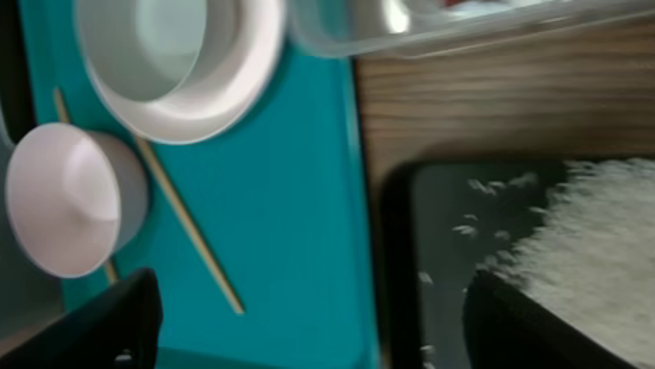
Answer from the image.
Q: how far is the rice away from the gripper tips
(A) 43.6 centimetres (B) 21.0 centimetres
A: B
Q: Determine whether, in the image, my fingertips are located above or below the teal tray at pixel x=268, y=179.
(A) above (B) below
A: B
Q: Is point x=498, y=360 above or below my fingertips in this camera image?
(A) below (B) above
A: A
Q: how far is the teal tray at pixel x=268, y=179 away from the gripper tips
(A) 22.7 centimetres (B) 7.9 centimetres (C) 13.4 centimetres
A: A
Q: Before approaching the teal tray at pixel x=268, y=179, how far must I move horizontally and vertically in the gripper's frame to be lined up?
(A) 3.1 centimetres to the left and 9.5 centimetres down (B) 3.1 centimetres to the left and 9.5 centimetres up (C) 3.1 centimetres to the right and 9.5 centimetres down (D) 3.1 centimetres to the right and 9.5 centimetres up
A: A
